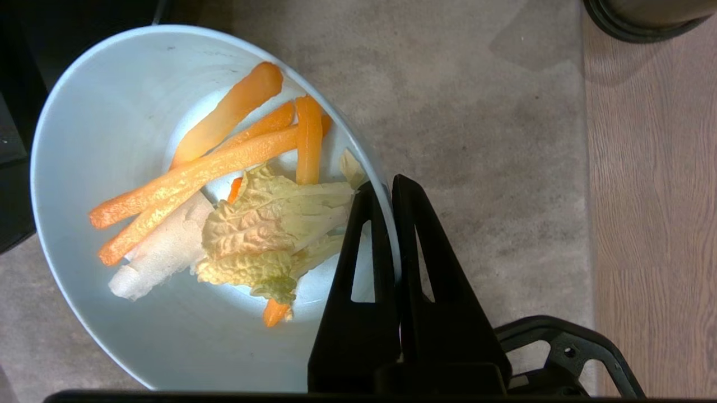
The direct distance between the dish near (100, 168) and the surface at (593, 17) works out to 79.1 centimetres.
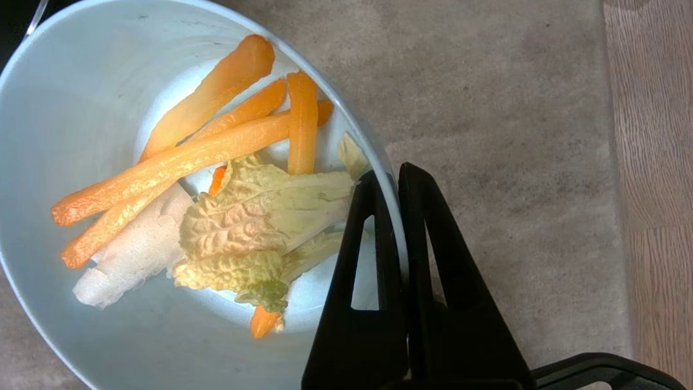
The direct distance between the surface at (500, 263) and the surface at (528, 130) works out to 25.3 centimetres.
